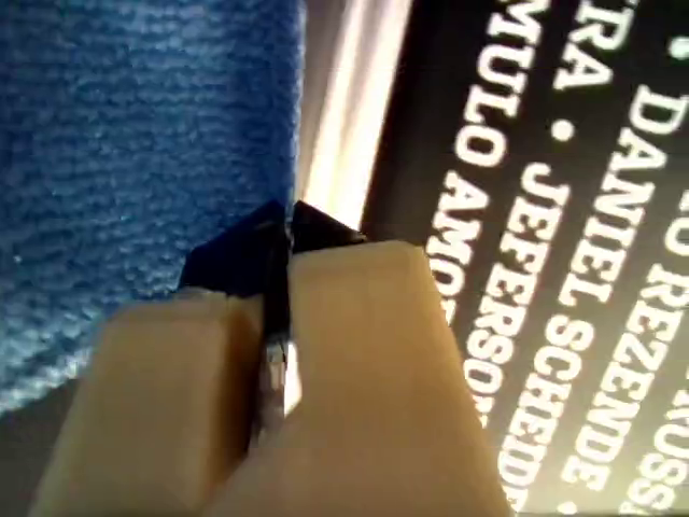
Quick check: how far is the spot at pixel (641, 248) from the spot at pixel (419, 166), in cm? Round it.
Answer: around 14 centimetres
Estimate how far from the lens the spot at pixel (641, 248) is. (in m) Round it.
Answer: around 0.32 metres
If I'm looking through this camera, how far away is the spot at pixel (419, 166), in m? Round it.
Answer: around 0.35 metres
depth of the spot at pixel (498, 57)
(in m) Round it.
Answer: around 0.32 metres
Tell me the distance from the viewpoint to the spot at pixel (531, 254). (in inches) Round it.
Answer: around 14 inches
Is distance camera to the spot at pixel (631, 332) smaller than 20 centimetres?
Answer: no
